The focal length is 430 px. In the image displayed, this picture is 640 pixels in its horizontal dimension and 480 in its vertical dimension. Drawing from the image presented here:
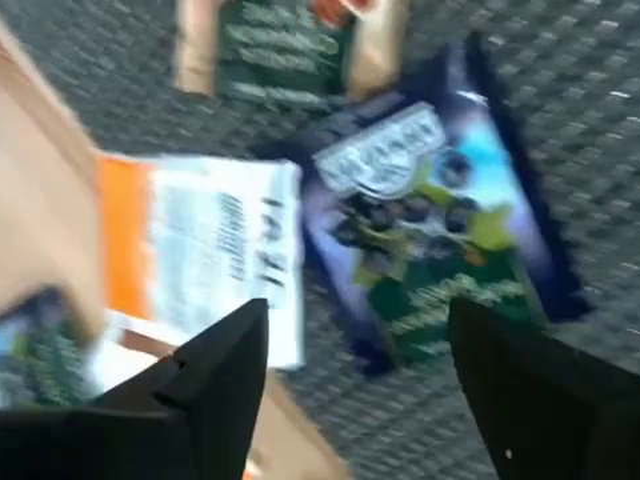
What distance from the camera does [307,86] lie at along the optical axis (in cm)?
12.3

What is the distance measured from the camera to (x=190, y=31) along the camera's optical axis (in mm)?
130

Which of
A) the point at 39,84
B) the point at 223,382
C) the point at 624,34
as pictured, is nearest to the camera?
the point at 223,382

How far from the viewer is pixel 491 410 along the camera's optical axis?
8.5 centimetres

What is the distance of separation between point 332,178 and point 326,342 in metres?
0.052

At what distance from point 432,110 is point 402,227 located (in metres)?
0.032

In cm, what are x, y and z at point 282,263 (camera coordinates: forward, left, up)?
(13.6, 1.2, -0.7)

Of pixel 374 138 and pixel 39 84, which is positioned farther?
pixel 39 84

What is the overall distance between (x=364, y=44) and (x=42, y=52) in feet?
0.380

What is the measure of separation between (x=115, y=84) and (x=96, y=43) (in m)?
0.015

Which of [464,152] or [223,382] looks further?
[464,152]

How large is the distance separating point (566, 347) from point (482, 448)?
67mm

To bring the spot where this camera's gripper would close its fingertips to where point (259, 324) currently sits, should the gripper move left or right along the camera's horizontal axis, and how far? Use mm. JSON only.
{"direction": "left", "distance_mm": 24}

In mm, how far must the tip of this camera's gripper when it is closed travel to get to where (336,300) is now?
25

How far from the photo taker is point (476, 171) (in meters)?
0.113

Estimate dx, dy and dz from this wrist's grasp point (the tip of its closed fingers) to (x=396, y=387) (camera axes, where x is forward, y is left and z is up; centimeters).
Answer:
(2.4, -1.2, -2.7)

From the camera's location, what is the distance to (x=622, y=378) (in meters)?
0.065

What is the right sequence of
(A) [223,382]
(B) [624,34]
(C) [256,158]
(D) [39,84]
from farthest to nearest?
(D) [39,84], (C) [256,158], (B) [624,34], (A) [223,382]

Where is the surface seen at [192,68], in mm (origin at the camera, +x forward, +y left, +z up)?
(133, 39, 52)

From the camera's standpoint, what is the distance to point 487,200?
0.373 ft

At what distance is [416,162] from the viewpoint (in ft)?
0.385

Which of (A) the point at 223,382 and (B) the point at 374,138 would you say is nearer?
(A) the point at 223,382

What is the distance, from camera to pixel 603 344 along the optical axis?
0.112 metres

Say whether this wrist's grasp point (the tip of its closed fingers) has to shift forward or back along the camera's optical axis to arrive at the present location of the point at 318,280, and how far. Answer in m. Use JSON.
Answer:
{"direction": "forward", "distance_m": 0.025}

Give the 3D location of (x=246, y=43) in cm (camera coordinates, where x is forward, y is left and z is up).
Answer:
(12.5, 2.1, 5.7)

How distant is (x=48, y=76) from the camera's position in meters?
0.152

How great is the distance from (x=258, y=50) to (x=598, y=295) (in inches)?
4.46
